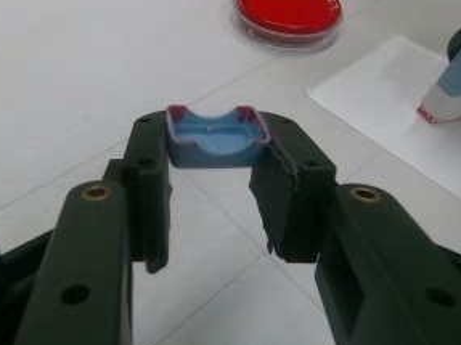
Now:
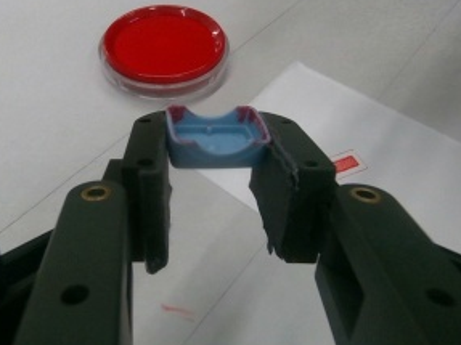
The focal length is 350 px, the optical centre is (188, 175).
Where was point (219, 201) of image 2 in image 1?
[333, 124]
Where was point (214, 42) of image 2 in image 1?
[330, 9]
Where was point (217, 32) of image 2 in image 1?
[333, 1]
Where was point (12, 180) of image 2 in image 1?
[165, 86]
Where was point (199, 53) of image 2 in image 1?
[318, 14]
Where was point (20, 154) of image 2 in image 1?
[170, 70]
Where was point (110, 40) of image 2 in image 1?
out of view
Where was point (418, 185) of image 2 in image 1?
out of view
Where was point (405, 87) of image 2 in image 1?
out of view
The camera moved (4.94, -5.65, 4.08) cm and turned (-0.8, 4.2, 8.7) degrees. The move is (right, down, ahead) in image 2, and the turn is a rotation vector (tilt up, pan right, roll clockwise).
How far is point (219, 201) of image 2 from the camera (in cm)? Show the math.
Same point in image 1: (333, 124)
Lens distortion: small
With the camera's turn undone = (333, 124) rotated by (0.8, -4.2, -8.7) degrees = (295, 101)
Parallax in y = 101 - 201 = -100 px
Pixels from centre = 101 - 175 = -74 px
Depth = (focal length * move down - pixels from centre * move ahead) / parallax = (350 * (-5.65) - (-74) * 4.08) / (-100) = (-1977.5 - (-301.92)) / (-100) = -1675.58 / (-100) = 16.8 cm
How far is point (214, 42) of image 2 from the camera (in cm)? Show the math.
Same point in image 1: (330, 9)
Lens distortion: small
With the camera's turn undone = (330, 9) rotated by (0.8, -4.2, -8.7) degrees = (276, -10)
Parallax in x = 276 - 214 = 62 px
Pixels from centre = 276 - 188 = 88 px
Depth = (focal length * move right - pixels from centre * move ahead) / parallax = (350 * 4.94 - 88 * 4.08) / 62 = (1729 - 359.04) / 62 = 1369.96 / 62 = 22.1 cm
